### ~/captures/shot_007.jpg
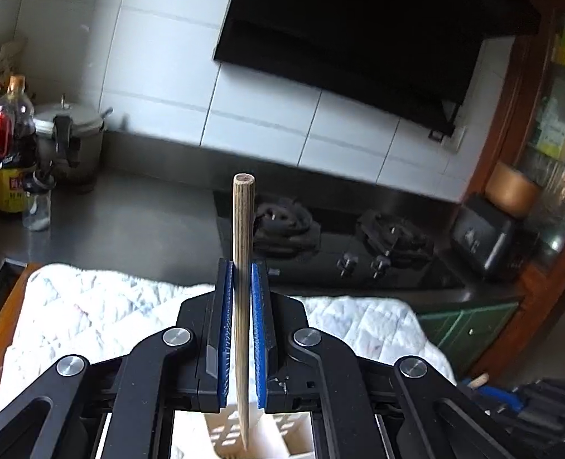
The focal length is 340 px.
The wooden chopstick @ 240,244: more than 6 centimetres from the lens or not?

Yep

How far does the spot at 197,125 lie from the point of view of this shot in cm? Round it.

96

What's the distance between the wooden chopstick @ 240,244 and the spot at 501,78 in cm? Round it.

156

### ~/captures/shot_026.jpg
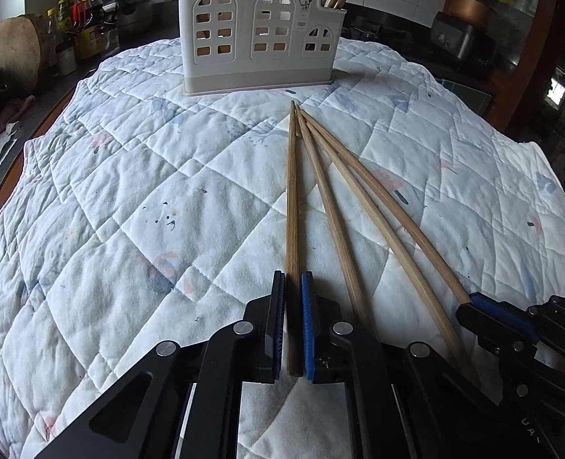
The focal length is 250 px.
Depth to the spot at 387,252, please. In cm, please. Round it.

14

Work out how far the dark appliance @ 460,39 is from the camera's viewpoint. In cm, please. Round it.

60

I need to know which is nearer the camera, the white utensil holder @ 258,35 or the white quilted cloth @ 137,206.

white quilted cloth

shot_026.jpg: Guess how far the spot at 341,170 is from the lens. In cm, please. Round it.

18

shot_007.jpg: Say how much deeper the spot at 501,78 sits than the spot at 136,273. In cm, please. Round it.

58

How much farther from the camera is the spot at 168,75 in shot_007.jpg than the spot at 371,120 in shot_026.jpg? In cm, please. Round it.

62

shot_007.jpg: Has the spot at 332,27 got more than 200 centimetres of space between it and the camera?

Nope

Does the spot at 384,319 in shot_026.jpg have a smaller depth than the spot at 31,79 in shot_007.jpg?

Yep

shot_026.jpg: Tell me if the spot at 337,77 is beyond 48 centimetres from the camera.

Nope

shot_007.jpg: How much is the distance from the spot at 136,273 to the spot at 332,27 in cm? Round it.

80

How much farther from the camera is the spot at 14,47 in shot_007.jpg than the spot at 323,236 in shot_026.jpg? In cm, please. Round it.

47

